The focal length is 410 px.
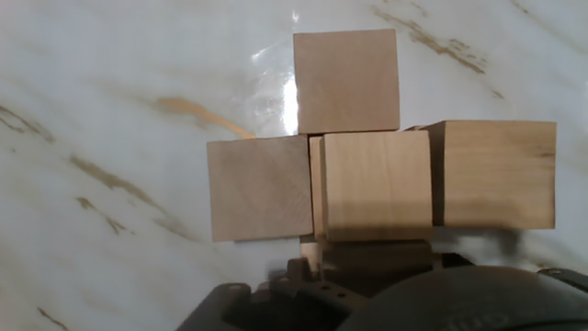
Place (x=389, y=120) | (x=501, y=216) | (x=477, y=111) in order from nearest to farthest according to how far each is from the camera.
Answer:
1. (x=501, y=216)
2. (x=389, y=120)
3. (x=477, y=111)

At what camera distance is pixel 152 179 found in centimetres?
29.8

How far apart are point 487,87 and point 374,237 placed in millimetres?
169

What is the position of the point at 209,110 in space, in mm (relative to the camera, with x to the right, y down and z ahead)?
(-65, -40, 298)

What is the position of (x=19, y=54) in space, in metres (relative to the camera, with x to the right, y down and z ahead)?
(-0.201, -0.081, 0.299)

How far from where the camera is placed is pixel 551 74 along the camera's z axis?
296mm

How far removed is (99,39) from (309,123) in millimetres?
174

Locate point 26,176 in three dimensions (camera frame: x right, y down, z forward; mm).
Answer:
(-196, 6, 298)

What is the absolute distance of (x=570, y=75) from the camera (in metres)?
0.296

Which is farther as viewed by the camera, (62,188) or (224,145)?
(62,188)

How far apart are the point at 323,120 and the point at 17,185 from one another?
228 mm

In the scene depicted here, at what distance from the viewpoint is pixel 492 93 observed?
296 mm

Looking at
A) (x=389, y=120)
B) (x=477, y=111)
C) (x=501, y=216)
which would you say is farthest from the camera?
(x=477, y=111)

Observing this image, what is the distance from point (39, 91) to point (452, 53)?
0.972ft

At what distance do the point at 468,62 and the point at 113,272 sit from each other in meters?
0.293

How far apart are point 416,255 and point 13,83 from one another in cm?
29.8

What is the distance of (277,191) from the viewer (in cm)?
23.6

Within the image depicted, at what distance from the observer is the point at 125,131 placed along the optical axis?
0.978 feet

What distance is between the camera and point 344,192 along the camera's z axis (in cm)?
19.2

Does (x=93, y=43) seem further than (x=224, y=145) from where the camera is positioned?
Yes

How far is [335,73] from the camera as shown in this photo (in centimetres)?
23.6

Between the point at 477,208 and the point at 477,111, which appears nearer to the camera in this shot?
the point at 477,208

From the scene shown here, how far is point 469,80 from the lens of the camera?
29.6 cm
